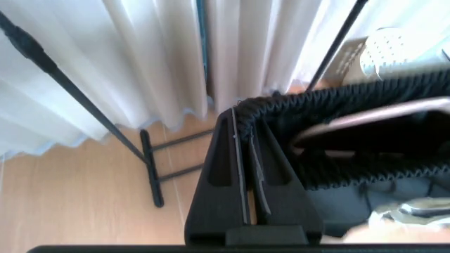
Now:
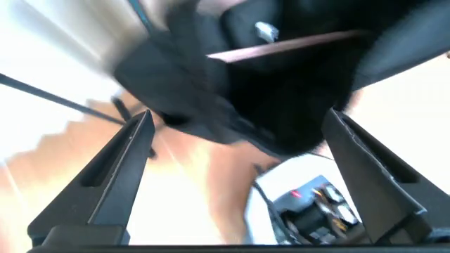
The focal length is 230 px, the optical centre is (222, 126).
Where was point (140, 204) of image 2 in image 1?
out of view
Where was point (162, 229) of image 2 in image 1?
out of view
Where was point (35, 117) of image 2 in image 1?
[59, 123]
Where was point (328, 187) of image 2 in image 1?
out of view
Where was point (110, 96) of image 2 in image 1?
[140, 125]
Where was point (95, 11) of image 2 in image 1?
[164, 40]
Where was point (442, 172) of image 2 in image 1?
out of view
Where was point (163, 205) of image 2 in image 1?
out of view
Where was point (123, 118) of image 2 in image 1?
[144, 151]
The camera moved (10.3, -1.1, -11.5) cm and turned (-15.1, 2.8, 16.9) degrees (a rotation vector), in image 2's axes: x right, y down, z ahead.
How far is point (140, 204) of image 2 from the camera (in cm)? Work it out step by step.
In image 1: out of view, so can't triangulate
Depth by eye ≈ 121.5 cm
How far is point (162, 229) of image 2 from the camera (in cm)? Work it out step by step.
In image 1: out of view, so can't triangulate
Depth by eye ≈ 118.4 cm
